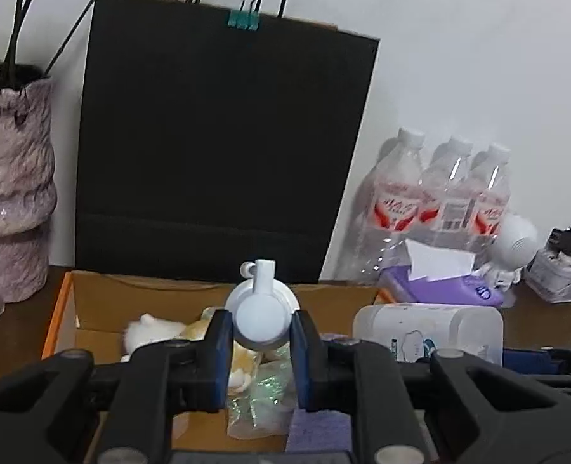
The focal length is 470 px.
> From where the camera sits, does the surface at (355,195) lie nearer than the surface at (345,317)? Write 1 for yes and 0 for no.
0
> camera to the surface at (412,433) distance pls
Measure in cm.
6.8 cm
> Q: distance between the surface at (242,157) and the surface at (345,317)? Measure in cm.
21.4 cm
